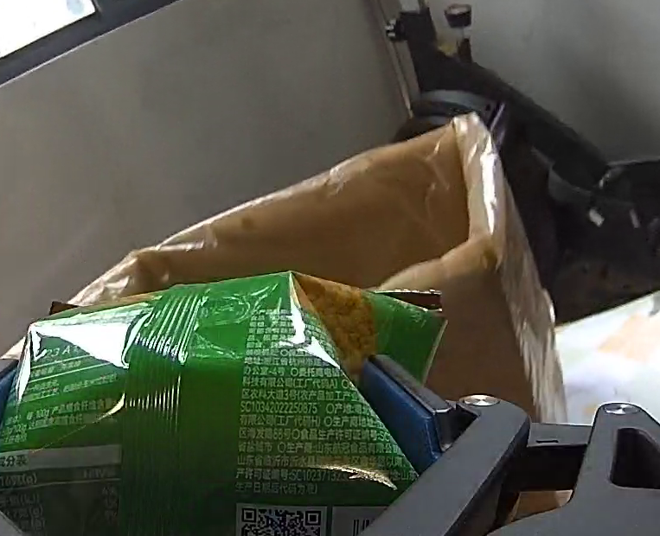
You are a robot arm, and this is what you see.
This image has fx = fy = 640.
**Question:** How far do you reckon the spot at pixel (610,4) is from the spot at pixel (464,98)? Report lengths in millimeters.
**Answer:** Around 369 mm.

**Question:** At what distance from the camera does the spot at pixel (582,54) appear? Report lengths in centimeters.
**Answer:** Around 126.1 cm.

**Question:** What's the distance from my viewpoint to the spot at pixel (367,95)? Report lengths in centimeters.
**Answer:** Around 161.1 cm.

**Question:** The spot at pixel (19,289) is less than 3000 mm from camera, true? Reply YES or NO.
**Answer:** YES.

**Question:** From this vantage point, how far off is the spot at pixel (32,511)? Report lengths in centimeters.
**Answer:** Around 9.4 cm.

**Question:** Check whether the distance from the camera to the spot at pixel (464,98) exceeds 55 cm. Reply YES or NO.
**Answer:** YES.

